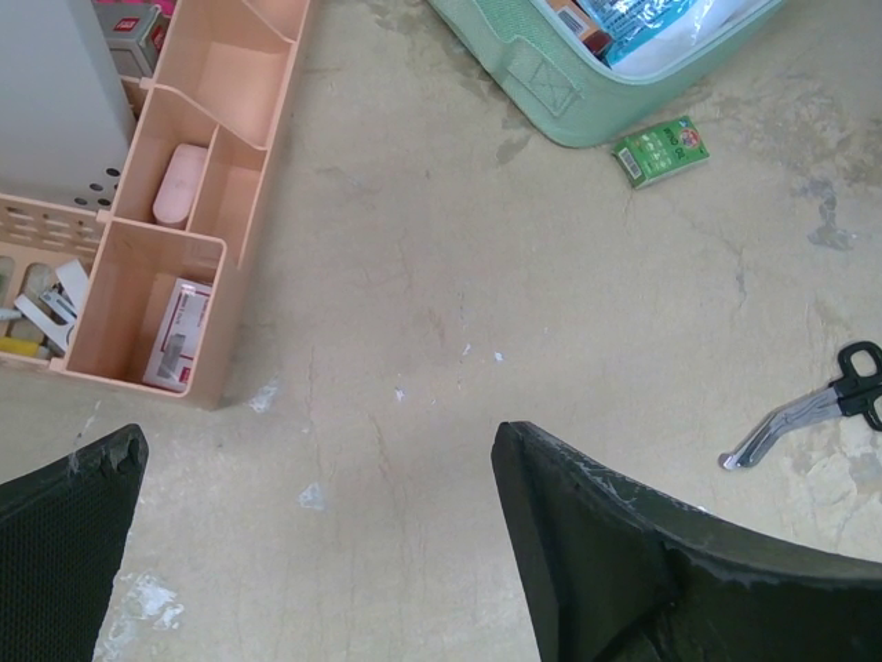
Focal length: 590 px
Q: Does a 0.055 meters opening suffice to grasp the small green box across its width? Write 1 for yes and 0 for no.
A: 1
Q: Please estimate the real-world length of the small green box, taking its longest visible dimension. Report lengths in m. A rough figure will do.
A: I'd guess 0.06 meters.
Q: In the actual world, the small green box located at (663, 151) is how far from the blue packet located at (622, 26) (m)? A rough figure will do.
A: approx 0.09 meters
